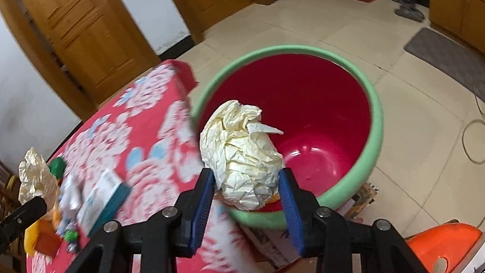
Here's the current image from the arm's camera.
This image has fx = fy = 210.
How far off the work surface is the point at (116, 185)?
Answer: Its height is 18 millimetres.
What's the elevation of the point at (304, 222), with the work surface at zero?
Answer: It's 71 millimetres up.
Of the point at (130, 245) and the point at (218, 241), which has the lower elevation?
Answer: The point at (218, 241) is lower.
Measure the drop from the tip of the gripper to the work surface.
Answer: I'd estimate 39 millimetres.
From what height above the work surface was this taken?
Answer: The camera is at 154 millimetres.
